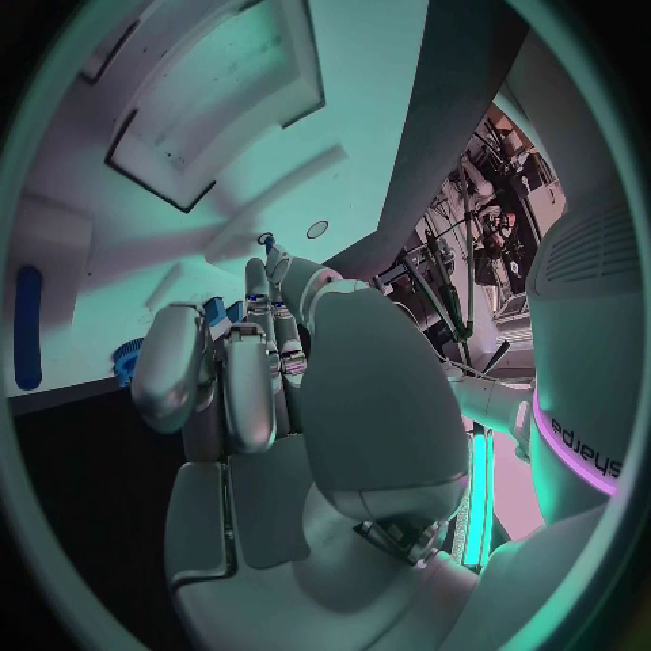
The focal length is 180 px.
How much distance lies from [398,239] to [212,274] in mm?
357

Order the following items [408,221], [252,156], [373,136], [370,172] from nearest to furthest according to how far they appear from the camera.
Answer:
[252,156]
[373,136]
[370,172]
[408,221]

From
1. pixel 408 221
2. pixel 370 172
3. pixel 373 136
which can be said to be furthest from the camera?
pixel 408 221

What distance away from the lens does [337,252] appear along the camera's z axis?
0.251m

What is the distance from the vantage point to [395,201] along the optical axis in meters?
0.199

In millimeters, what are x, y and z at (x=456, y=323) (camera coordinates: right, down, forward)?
(523, -4, 588)

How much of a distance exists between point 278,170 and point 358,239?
0.179m

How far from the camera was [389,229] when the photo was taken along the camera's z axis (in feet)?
0.934

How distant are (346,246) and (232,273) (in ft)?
0.525

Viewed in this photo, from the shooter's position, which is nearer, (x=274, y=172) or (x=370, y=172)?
(x=274, y=172)

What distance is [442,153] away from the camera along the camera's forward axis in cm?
13.8

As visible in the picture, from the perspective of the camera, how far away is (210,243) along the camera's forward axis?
0.108 metres

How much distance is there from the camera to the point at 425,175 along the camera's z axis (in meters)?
0.168

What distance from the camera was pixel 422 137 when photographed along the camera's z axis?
0.360 ft

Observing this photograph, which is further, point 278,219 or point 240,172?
point 278,219

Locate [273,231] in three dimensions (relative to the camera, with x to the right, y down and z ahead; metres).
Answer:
(-0.036, -0.057, 0.129)

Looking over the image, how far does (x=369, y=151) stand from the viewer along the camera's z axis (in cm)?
10.5

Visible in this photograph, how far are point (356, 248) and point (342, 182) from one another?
17.3 centimetres

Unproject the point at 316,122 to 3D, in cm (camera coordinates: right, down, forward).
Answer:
(-0.2, -8.3, 7.1)

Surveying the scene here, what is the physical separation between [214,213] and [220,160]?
45 mm

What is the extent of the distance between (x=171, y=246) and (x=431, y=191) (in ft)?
1.015

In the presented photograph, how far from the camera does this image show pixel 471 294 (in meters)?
0.539
